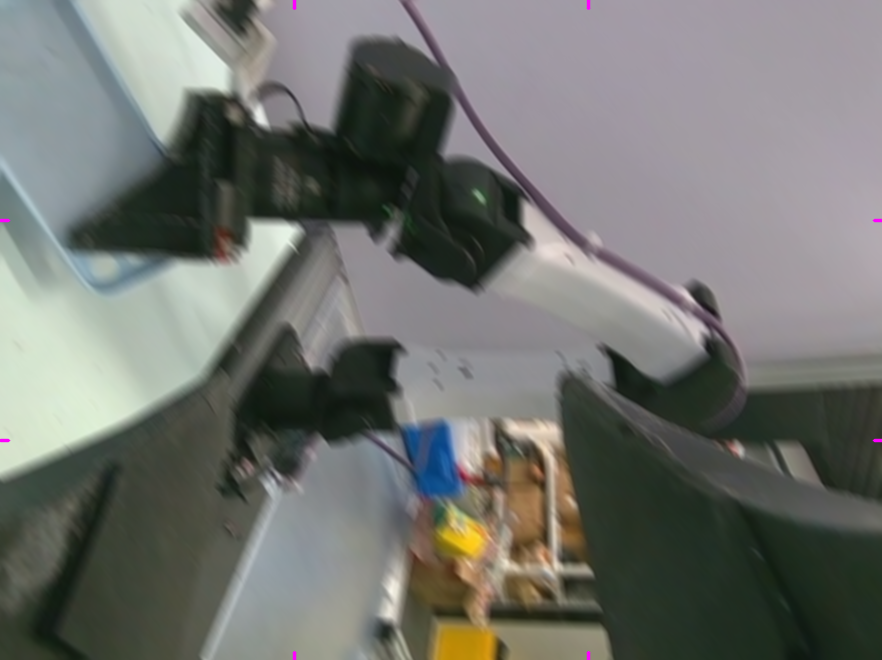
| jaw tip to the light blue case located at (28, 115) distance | 330 mm |
